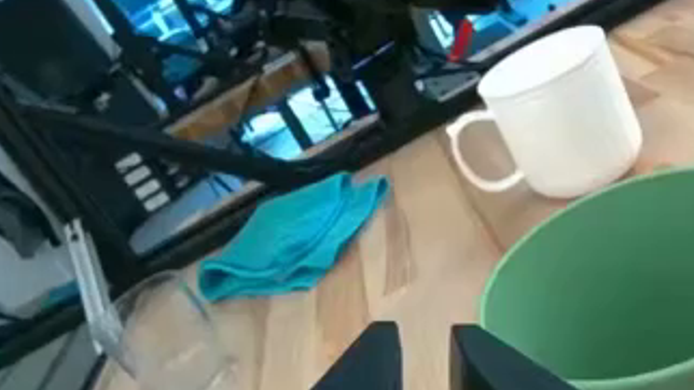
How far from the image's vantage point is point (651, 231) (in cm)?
20.6

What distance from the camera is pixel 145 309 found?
0.733m

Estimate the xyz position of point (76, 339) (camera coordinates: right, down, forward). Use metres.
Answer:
(-0.296, 0.159, 0.772)

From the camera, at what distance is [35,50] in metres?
3.623

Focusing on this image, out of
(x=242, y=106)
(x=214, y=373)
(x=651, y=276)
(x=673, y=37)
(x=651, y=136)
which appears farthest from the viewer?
(x=242, y=106)

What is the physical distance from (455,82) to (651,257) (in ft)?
1.802

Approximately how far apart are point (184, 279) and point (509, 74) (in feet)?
1.420

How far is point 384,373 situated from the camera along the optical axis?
0.274 ft

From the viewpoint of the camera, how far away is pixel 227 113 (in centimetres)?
178.9

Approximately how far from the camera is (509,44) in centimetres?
79.6

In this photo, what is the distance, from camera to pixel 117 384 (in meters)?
0.603

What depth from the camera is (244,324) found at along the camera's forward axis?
57.4cm

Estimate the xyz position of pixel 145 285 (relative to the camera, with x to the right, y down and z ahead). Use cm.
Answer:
(-22.6, 10.3, 79.5)

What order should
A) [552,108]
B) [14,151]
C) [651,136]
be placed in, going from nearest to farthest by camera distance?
[552,108], [651,136], [14,151]

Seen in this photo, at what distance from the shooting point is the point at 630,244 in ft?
0.687

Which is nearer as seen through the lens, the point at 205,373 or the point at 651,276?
the point at 651,276

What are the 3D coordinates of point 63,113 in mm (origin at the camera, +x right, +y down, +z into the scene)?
(-291, -84, 738)

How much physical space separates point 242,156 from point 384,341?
0.670 m

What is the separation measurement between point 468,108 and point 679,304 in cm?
54.9

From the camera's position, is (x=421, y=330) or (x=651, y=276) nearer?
(x=651, y=276)

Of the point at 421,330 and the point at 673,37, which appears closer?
the point at 421,330

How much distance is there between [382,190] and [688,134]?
10.95 inches

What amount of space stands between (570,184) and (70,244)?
1.756 feet
